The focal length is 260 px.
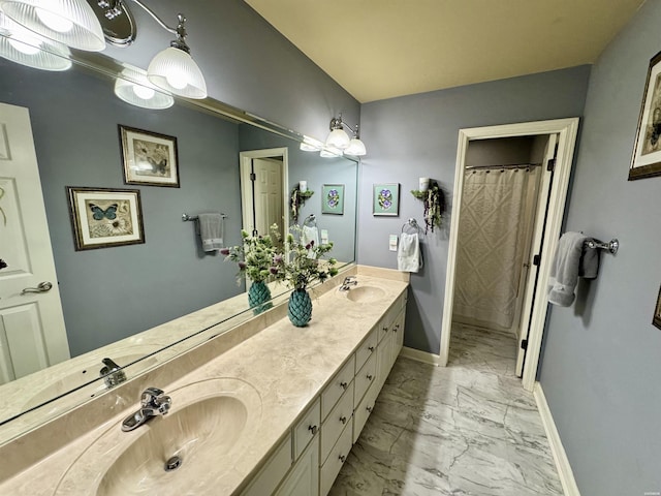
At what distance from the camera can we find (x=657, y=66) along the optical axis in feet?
3.37

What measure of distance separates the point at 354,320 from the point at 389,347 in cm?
70

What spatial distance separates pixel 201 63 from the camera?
108 cm

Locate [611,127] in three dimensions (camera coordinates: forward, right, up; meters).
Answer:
(1.36, 1.47, 0.63)

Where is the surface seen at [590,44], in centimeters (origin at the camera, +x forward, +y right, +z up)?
(148, 148, 116)

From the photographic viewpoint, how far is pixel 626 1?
3.82 ft

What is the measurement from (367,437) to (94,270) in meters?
1.77

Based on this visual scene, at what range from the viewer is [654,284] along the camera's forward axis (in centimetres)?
93

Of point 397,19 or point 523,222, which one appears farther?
point 523,222

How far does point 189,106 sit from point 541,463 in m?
2.66

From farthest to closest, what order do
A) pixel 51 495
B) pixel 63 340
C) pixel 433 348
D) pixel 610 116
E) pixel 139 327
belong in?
1. pixel 433 348
2. pixel 610 116
3. pixel 139 327
4. pixel 63 340
5. pixel 51 495

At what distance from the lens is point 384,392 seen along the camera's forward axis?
6.97 ft

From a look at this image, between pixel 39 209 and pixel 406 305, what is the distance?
2.44 m

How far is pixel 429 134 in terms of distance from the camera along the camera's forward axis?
2.20 m

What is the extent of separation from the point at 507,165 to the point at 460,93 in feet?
4.58

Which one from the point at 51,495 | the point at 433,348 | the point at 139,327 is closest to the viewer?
the point at 51,495

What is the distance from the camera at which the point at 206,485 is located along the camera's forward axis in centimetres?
65

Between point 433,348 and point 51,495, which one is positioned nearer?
point 51,495

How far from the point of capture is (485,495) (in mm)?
1371

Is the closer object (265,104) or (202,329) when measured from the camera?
(202,329)

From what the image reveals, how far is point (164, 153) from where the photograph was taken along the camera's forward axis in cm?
100

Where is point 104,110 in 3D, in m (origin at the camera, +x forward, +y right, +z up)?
(0.83, -0.72, 0.44)

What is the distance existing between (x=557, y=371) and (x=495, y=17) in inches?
84.9
